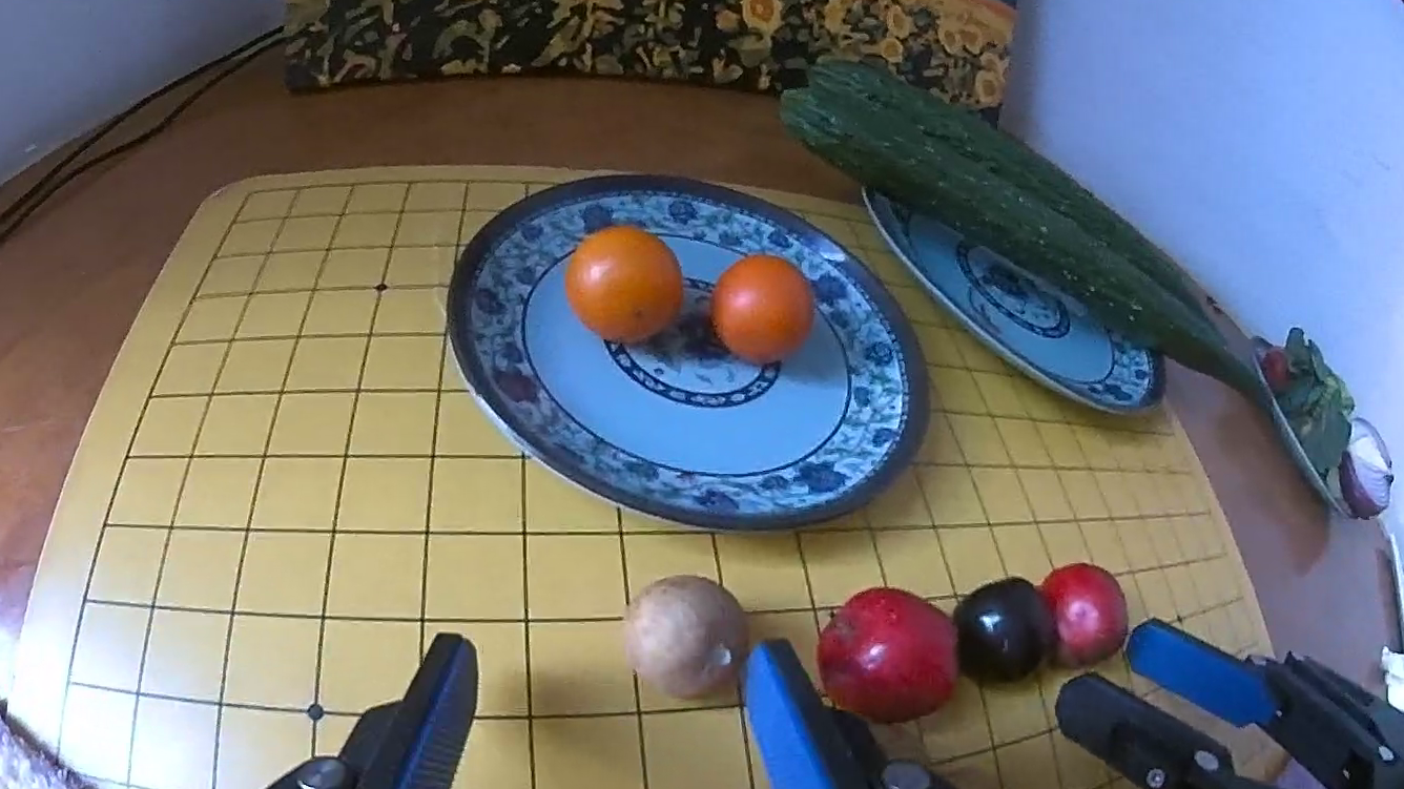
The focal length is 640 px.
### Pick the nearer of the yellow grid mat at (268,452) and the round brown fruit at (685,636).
The round brown fruit

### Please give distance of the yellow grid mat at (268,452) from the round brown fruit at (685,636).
0.118 m

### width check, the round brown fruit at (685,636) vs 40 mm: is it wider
No

